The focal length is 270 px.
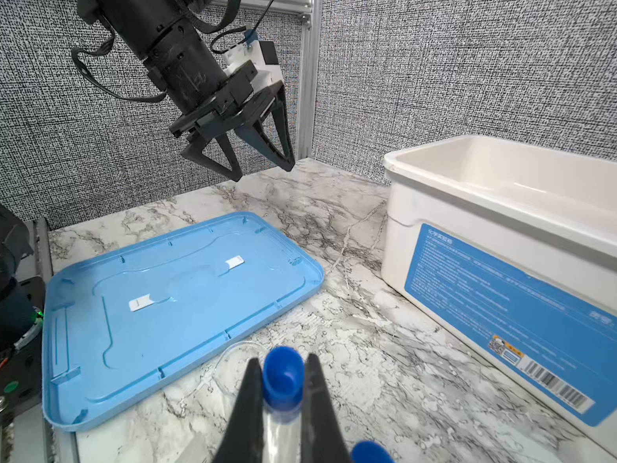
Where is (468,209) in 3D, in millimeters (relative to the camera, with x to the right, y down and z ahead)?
(150, -20, 274)

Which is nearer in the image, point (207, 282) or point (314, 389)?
point (314, 389)

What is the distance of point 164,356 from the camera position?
271mm

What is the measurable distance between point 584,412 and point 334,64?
0.803m

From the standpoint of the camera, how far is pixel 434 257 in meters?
0.322

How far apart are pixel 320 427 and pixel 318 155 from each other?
0.904 metres

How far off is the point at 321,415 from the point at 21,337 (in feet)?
1.222

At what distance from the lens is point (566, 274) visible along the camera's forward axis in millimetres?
235

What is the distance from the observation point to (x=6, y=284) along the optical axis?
0.219 meters

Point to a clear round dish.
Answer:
(239, 357)

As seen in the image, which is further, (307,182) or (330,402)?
(307,182)

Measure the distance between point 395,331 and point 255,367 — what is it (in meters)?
0.292

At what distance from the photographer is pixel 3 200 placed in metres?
0.422

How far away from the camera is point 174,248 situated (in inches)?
16.60

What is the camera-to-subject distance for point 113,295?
1.078 ft

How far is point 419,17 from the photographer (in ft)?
1.973

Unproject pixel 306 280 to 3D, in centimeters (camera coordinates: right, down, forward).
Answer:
(-0.7, 6.7, 39.2)

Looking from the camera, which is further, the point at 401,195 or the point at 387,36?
the point at 387,36

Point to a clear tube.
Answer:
(281, 422)
